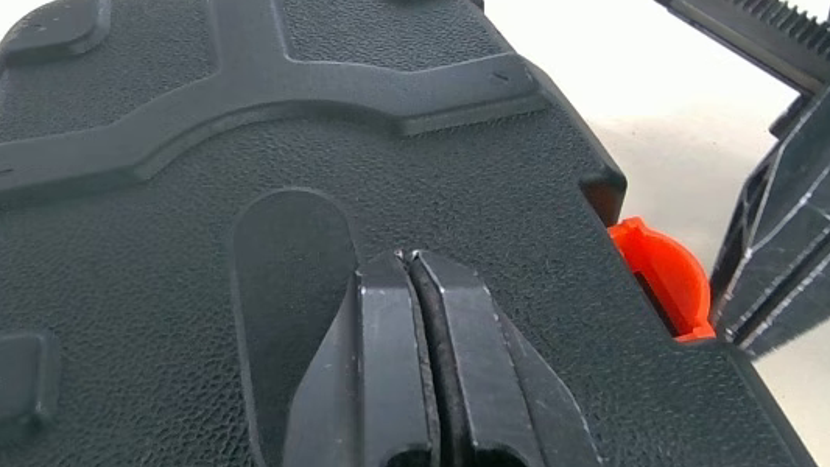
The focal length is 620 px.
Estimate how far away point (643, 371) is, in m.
0.095
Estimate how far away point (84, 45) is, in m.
0.150
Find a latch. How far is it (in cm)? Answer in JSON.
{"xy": [662, 276], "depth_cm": 10.8}
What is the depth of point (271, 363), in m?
0.098
